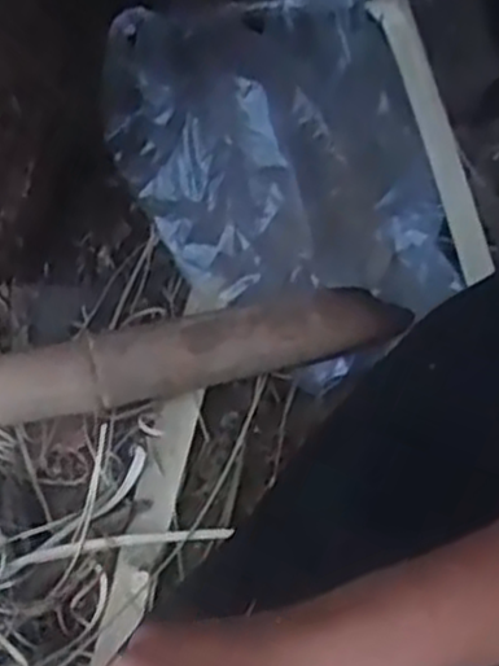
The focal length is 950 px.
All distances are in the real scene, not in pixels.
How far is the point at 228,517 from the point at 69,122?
0.842ft

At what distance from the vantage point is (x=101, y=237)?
643mm

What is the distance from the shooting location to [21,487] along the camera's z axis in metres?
0.570

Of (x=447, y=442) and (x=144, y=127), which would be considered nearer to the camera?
(x=447, y=442)

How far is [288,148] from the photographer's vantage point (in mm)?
607

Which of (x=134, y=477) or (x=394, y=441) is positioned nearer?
(x=394, y=441)

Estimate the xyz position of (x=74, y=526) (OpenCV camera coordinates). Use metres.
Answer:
(-0.105, 0.116, 0.558)

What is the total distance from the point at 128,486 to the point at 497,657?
0.954 feet

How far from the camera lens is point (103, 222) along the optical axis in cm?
64.6

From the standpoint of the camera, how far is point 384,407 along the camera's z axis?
0.443m

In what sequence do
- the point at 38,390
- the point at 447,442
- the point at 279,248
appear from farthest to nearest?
the point at 279,248 > the point at 38,390 > the point at 447,442

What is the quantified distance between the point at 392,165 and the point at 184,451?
0.232m

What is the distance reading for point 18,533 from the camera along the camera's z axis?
0.547 m

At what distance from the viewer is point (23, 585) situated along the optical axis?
54.9 centimetres

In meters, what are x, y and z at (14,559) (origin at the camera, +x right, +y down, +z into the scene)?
(-0.138, 0.133, 0.546)

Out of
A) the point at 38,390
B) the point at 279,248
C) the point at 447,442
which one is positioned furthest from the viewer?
the point at 279,248

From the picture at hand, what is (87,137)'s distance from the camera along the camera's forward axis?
599 mm

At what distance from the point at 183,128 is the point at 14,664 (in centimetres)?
33.0

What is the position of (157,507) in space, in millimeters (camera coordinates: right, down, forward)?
(-56, 106, 569)

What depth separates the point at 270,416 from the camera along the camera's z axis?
0.606m

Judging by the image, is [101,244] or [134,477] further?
[101,244]

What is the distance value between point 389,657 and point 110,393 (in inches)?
10.64

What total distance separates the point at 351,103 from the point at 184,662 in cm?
40.4
